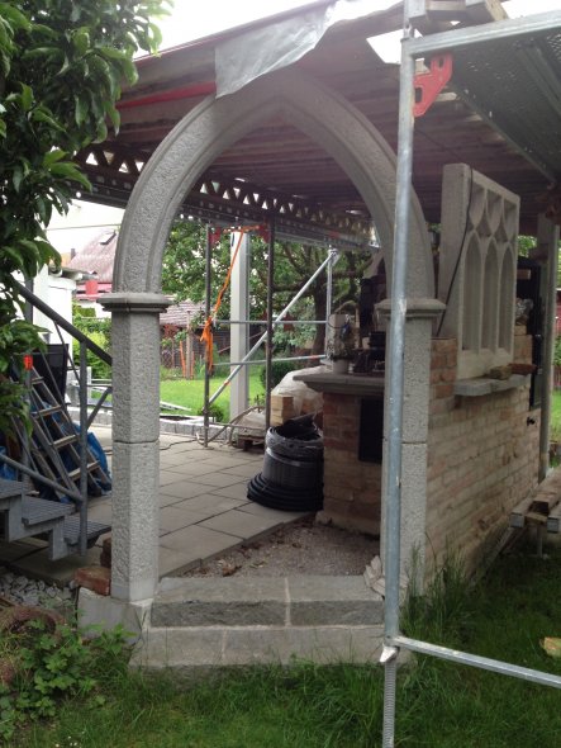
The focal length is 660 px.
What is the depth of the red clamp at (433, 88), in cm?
240.8
